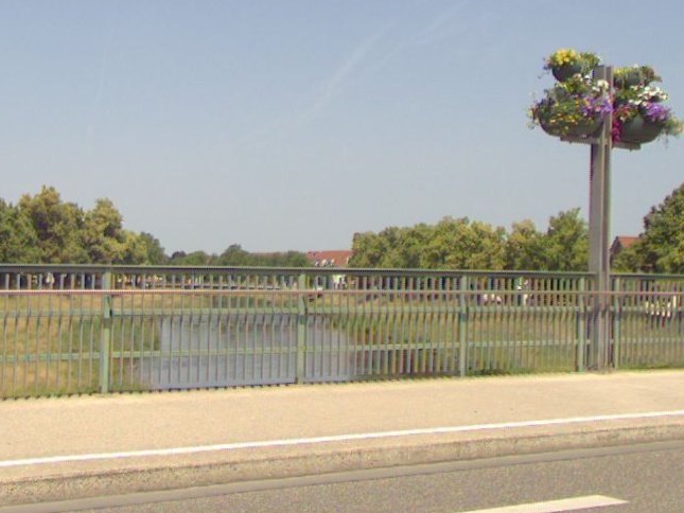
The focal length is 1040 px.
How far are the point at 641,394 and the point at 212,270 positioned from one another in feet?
15.4

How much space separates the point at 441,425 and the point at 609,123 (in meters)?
7.35

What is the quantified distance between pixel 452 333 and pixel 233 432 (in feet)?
18.7

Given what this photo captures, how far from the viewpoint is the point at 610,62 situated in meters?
15.7

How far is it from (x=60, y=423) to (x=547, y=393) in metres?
5.46

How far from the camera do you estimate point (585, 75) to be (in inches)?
583

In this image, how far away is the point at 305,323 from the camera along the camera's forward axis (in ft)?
39.6

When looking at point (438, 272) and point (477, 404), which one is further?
point (438, 272)

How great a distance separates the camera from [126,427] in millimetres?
8086

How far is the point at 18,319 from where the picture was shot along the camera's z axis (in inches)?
391

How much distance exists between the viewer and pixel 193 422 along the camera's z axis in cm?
868

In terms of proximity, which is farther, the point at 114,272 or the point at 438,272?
the point at 438,272

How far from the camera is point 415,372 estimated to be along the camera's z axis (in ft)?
42.8

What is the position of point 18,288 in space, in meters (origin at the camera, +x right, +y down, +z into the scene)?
(-3.13, 0.31, 9.83)

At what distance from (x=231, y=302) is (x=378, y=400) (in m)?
2.02

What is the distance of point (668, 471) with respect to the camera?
8.30m

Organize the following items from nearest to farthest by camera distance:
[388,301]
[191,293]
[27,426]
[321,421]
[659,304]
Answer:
[27,426]
[321,421]
[191,293]
[388,301]
[659,304]

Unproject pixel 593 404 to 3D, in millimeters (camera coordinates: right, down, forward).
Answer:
(2399, 1406, 11114)

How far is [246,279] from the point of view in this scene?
37.9 feet

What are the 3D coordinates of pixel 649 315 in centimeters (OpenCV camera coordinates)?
(418, 79, 1591)

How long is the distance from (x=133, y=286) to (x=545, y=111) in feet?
21.0

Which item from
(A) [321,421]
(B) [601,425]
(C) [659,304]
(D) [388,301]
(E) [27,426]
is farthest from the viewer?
(C) [659,304]

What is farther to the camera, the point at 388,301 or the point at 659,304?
the point at 659,304
